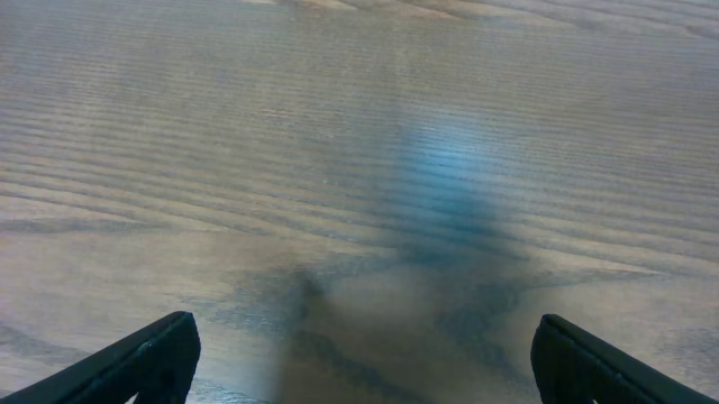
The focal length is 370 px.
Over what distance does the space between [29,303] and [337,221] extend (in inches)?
6.05

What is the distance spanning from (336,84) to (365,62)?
0.028 metres

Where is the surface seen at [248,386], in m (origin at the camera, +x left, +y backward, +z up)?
(0.050, -0.160, -0.081)

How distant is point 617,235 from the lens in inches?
7.56

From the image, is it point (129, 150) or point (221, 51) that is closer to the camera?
point (129, 150)

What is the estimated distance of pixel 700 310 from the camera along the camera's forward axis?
175 millimetres

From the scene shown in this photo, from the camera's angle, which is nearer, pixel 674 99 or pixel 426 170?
pixel 426 170

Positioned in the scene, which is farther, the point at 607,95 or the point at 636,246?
the point at 607,95

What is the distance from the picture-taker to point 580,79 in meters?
0.240

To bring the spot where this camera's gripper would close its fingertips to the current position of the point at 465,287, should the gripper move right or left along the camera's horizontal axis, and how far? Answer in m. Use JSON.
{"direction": "right", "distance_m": 0.052}

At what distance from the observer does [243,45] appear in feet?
0.826

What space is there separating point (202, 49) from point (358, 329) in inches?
8.36

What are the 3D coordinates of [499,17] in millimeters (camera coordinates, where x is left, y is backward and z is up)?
(-101, -267, 136)

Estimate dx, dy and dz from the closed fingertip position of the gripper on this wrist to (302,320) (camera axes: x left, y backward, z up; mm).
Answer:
(27, -77, -22)

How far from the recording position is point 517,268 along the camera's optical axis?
184mm

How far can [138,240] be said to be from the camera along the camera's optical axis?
0.189 meters

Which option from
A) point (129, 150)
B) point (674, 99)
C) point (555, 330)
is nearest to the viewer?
point (555, 330)

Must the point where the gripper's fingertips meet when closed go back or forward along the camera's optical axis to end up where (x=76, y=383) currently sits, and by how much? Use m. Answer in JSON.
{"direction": "back", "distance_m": 0.036}

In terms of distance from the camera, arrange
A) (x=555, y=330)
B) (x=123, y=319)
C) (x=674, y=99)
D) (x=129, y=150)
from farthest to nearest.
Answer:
(x=674, y=99), (x=129, y=150), (x=123, y=319), (x=555, y=330)

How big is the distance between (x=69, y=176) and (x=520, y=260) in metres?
0.252

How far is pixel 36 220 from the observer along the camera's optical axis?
0.193m

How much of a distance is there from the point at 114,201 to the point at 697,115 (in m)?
0.353

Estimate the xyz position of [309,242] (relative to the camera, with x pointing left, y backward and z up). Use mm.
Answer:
(27, -189, -21)

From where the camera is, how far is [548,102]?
23.1cm

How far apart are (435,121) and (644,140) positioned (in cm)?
12.7

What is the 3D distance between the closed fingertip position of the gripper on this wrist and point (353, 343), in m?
0.079

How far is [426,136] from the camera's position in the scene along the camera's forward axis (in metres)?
0.219
